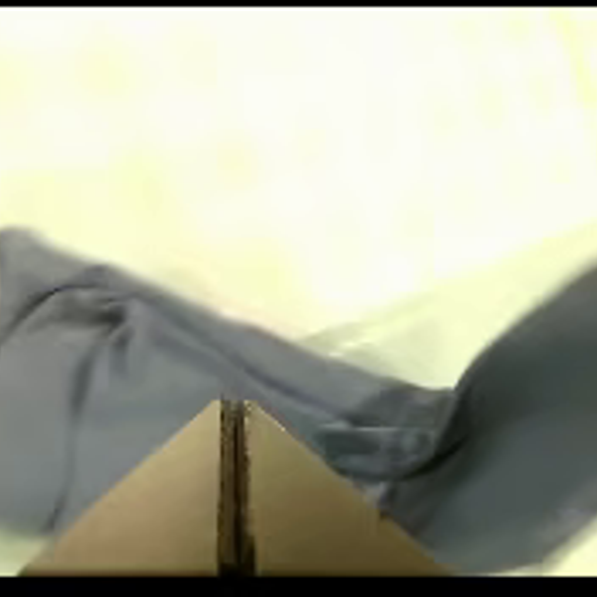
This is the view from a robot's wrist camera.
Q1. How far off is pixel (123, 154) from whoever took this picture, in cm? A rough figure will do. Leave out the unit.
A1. 53

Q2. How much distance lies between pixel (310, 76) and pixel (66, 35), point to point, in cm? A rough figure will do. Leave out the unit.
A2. 20

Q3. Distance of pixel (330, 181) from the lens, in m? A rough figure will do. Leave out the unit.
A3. 0.64

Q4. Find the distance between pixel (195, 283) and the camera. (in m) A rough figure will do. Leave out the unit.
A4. 0.55

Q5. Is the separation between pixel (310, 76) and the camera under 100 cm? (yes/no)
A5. Yes.

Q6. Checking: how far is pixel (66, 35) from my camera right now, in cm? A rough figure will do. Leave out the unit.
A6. 51

